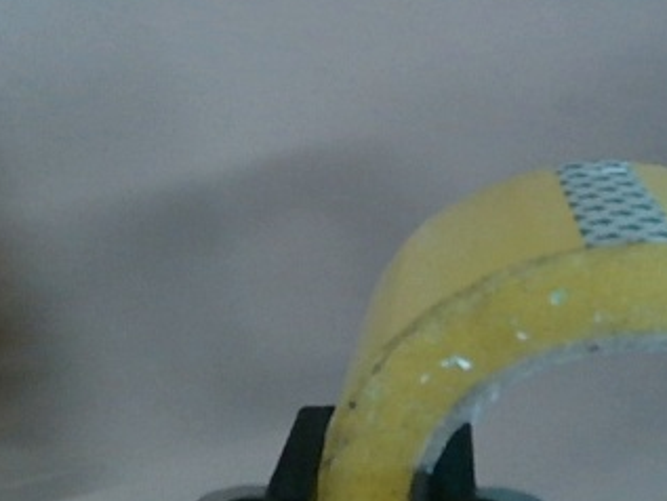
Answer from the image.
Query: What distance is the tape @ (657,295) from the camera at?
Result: 11.6 cm
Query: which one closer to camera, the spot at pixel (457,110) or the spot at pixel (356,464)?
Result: the spot at pixel (356,464)
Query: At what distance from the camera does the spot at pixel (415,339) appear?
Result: 12.5 cm
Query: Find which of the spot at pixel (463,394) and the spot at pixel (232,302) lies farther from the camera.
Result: the spot at pixel (232,302)
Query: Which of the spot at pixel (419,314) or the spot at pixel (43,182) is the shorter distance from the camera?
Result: the spot at pixel (419,314)
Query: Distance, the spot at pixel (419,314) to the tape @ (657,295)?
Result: 3.5 cm
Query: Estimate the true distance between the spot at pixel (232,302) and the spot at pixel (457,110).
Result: 12.4 cm
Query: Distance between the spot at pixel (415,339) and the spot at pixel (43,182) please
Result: 24.7 cm
